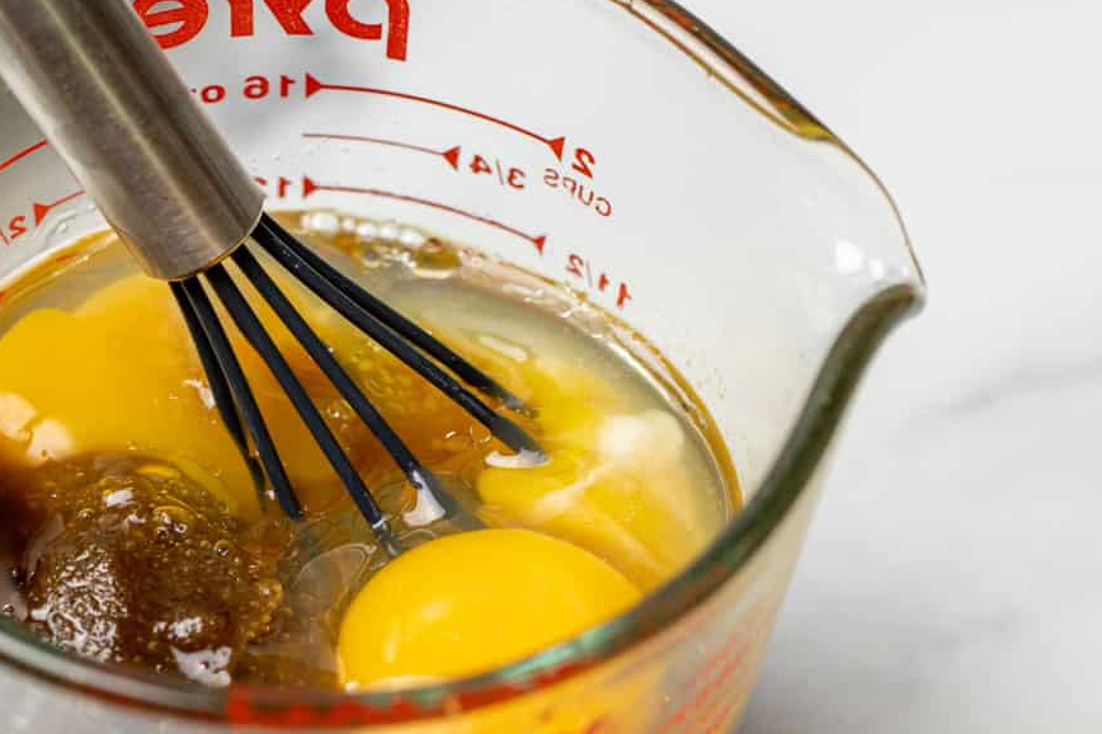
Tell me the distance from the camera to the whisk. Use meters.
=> Approximately 0.424 m
